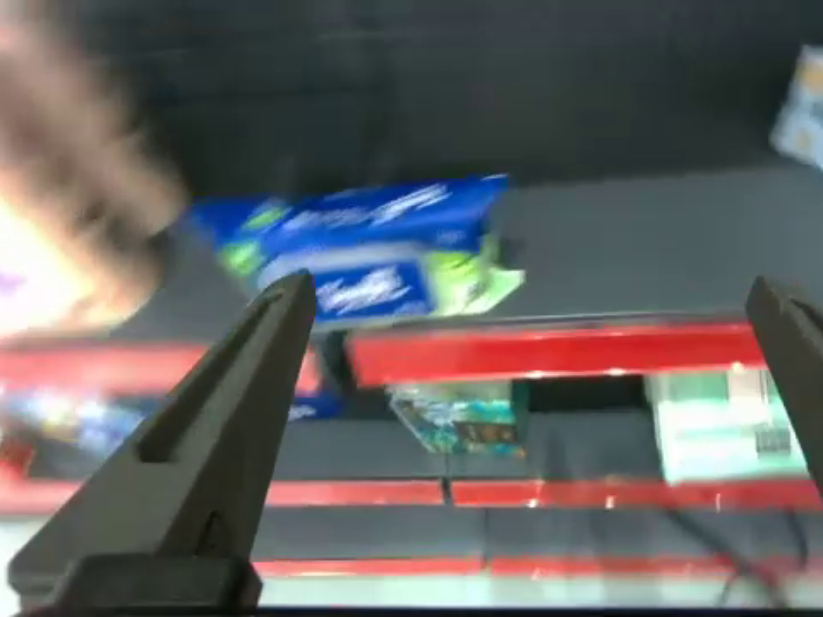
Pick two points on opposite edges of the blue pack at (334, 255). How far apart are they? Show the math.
Physical size ≈ 16.8 cm
Opposite edges: (226, 265), (482, 243)
Size in the image = √((482 − 226)² + (265 − 243)²) = 257 px
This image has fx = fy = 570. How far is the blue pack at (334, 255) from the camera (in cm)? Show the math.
Depth = focal length × physical size ÷ size in the image = 570 × 16.8 ÷ 257 = 37.3 cm
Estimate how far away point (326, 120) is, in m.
0.561
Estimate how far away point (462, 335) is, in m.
0.402
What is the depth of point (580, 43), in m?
0.541
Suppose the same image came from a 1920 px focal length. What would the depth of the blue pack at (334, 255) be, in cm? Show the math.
Depth = focal length × physical size ÷ size in the image = 1920 × 16.8 ÷ 257 = 125.5 cm
